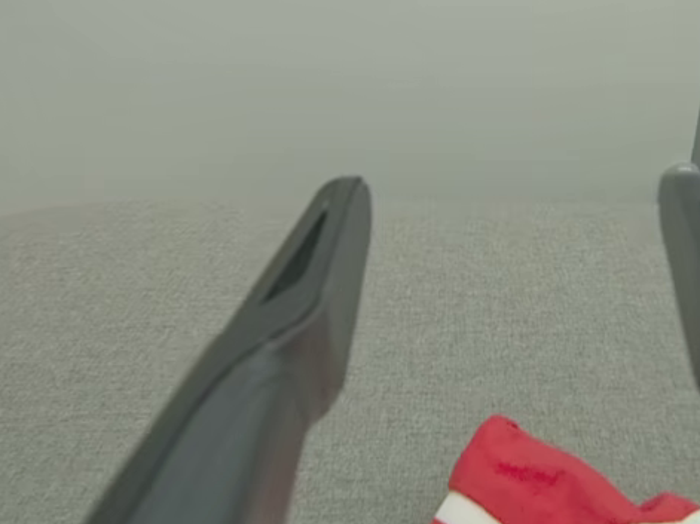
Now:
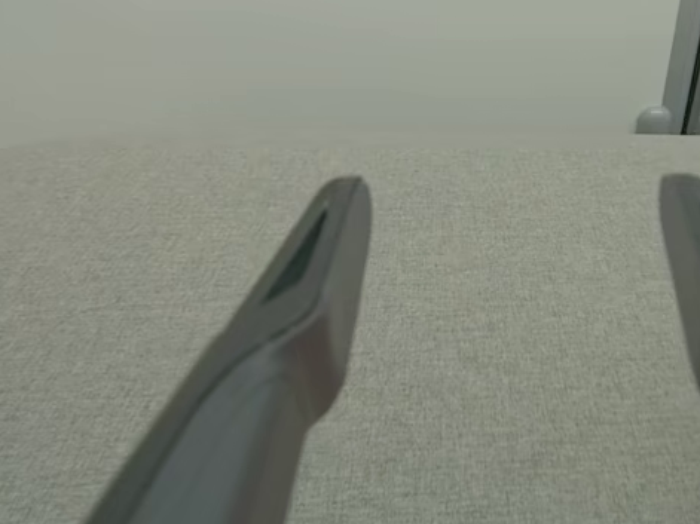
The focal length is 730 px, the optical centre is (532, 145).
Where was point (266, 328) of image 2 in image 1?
on the gripper
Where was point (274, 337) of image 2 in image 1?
on the gripper
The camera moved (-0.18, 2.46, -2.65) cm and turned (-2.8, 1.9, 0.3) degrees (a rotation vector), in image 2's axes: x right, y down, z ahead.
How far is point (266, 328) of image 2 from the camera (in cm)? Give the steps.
Same point in image 1: it moves with the camera, so can't triangulate
Depth ≈ 7.7 cm
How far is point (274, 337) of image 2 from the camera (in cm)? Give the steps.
Same point in image 1: it moves with the camera, so can't triangulate
Depth ≈ 7.6 cm
